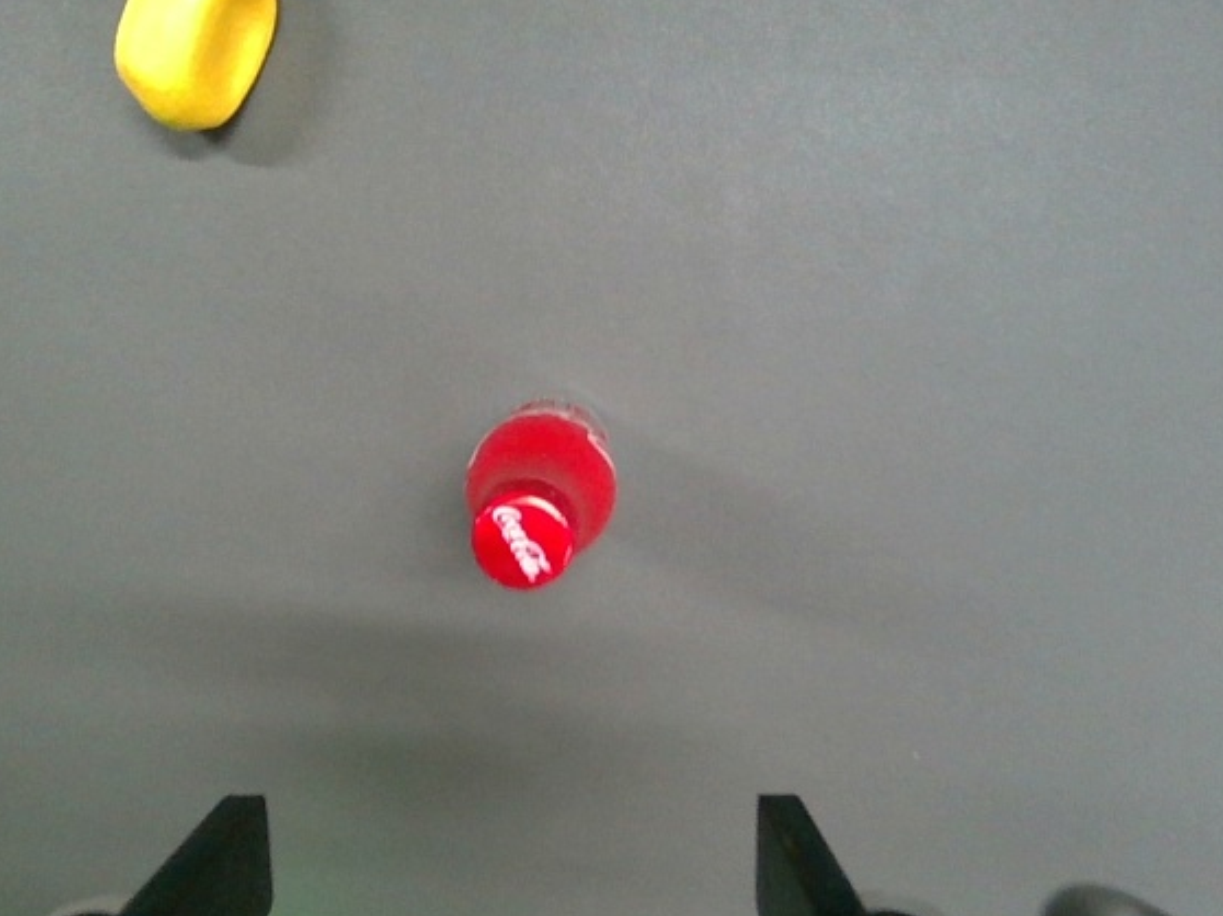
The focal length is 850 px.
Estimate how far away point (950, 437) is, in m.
0.388
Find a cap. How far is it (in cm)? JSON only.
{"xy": [524, 533], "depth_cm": 20.7}
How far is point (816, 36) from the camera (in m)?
0.355
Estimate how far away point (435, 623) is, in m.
0.411
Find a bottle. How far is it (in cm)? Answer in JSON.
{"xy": [538, 487], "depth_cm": 21.6}
